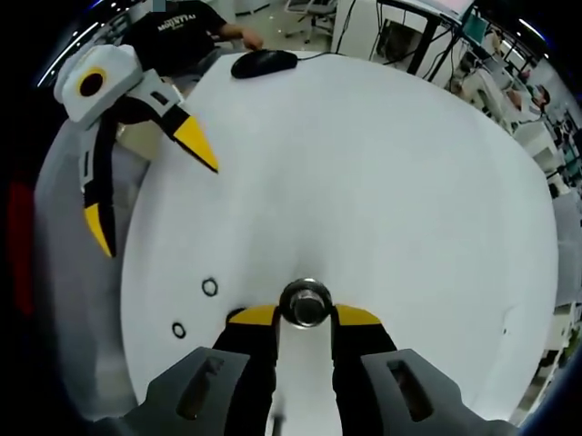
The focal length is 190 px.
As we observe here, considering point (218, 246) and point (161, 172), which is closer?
point (218, 246)

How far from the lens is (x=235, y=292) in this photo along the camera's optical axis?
164 mm

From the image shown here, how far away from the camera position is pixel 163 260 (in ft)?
0.563

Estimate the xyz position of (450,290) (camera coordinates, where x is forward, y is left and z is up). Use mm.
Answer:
(159, -175, -78)

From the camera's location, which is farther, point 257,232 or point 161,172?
point 161,172

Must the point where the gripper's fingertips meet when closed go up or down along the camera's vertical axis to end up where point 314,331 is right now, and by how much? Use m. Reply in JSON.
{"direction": "down", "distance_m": 0.038}

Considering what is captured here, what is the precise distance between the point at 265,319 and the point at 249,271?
0.090 meters

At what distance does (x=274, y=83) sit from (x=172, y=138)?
19.9 centimetres

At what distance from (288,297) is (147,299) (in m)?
0.176

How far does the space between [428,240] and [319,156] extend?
0.496 feet

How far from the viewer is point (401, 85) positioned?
24.0cm

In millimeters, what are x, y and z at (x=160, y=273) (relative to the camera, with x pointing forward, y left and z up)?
(168, 151, -57)

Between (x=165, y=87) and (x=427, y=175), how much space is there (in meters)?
0.294

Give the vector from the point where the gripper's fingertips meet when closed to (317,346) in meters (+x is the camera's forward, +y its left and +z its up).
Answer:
(0.026, -0.015, -0.053)

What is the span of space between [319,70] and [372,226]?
26.5cm

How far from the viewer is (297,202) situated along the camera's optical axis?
0.186m

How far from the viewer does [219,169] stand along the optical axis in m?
0.197

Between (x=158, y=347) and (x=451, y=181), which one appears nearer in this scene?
(x=158, y=347)

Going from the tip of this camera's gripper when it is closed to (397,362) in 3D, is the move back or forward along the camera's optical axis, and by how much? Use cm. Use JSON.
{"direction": "back", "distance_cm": 7.9}

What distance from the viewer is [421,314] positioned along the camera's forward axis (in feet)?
0.508

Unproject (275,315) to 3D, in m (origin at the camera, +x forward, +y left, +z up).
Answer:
(0.091, 0.012, -0.049)

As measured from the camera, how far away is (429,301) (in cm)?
15.8

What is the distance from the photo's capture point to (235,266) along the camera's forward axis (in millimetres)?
171

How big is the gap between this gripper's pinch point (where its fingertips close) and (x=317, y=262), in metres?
0.054

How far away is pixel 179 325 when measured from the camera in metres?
0.154
